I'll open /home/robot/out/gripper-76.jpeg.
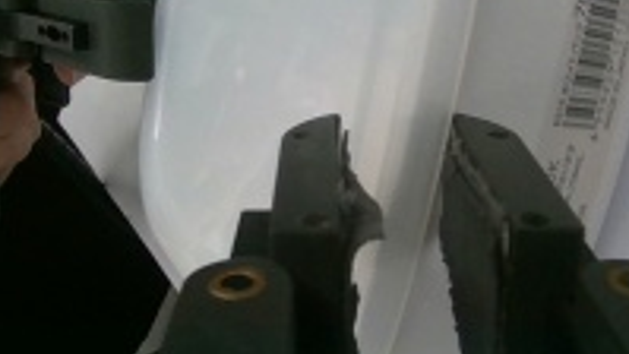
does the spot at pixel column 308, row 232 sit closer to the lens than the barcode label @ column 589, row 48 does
Yes.
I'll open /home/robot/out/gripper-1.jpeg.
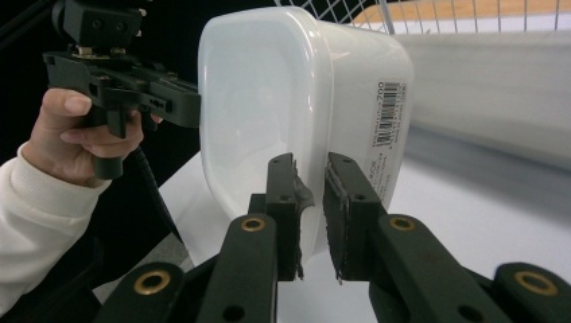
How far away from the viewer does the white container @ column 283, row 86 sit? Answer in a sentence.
Measured from the camera, the white container @ column 283, row 86 is 0.121 meters away.
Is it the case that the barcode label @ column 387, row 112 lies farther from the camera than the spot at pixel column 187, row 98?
No.
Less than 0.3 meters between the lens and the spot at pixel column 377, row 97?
Yes.
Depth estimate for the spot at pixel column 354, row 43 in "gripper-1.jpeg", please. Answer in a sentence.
Looking through the camera, the spot at pixel column 354, row 43 in "gripper-1.jpeg" is about 0.118 meters away.
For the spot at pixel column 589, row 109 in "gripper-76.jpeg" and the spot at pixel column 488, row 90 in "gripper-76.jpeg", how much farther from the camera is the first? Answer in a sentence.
The distance from the camera to the spot at pixel column 589, row 109 in "gripper-76.jpeg" exceeds that to the spot at pixel column 488, row 90 in "gripper-76.jpeg" by 0.021 meters.
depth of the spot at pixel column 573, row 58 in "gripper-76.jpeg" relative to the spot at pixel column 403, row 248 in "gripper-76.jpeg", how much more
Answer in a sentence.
The range offset of the spot at pixel column 573, row 58 in "gripper-76.jpeg" beyond the spot at pixel column 403, row 248 in "gripper-76.jpeg" is 0.023 meters.
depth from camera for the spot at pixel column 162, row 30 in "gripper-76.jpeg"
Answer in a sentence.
The spot at pixel column 162, row 30 in "gripper-76.jpeg" lies at roughly 0.205 meters from the camera.
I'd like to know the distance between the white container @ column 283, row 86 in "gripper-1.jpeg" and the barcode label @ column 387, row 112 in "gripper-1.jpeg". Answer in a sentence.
The segment joining the white container @ column 283, row 86 in "gripper-1.jpeg" and the barcode label @ column 387, row 112 in "gripper-1.jpeg" has a length of 0.051 meters.
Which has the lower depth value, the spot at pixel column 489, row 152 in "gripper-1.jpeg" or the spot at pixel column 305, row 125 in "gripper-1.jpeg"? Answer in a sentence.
Comparing the spot at pixel column 489, row 152 in "gripper-1.jpeg" and the spot at pixel column 305, row 125 in "gripper-1.jpeg", the smaller distance from the camera belongs to the spot at pixel column 305, row 125 in "gripper-1.jpeg".
